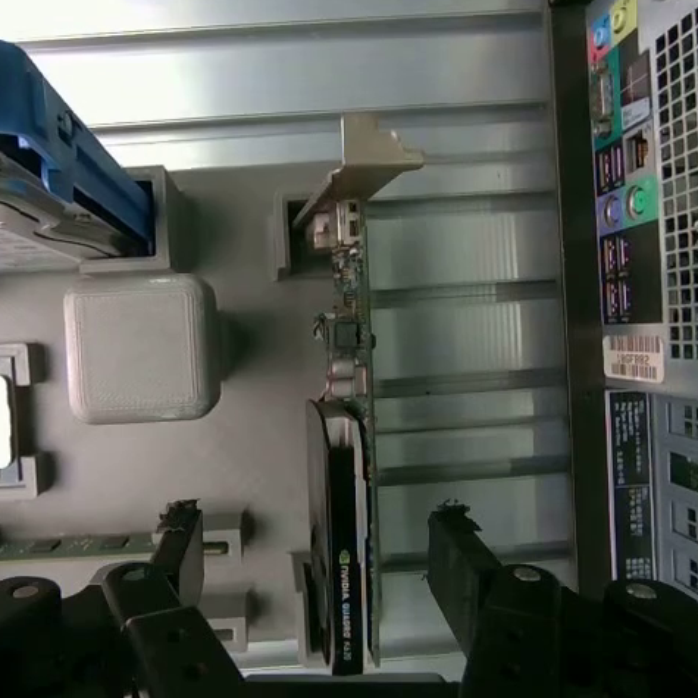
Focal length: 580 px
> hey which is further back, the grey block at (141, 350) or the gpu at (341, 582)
the gpu
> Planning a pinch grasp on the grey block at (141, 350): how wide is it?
3.0 centimeters
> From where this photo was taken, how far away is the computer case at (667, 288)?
20.0 centimeters
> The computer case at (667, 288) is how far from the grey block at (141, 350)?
18.6 centimeters
